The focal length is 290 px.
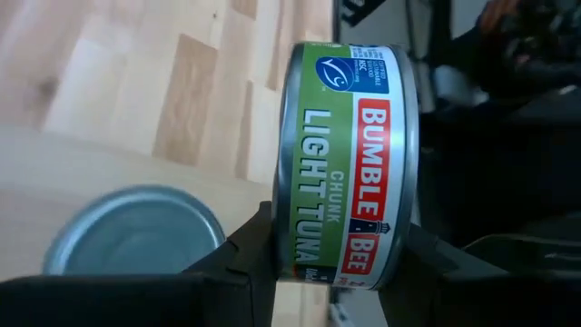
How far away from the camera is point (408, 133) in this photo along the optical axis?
0.069m

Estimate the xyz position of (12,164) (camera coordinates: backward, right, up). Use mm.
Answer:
(-201, -194, 1)

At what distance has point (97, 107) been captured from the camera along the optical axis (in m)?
0.281

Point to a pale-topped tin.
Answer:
(134, 232)

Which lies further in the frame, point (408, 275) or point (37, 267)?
point (37, 267)

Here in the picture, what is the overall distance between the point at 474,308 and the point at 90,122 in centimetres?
32.3

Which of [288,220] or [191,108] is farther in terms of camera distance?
[191,108]

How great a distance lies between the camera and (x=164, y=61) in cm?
33.2

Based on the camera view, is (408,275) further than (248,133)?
No

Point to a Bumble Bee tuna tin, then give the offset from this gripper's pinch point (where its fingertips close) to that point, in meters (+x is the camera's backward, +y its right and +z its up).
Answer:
(349,163), offset (0.041, 0.003, 0.020)

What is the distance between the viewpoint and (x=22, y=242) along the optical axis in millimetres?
193

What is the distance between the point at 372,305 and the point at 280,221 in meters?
0.394

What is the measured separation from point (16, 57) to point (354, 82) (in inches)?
12.75

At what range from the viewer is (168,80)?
0.329 meters

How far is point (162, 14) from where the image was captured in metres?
0.345

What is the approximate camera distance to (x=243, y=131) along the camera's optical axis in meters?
0.367

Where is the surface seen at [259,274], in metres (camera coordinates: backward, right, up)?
(-0.067, -0.008, -0.025)

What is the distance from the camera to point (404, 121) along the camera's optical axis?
0.228 feet

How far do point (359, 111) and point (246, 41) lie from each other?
14.95 inches
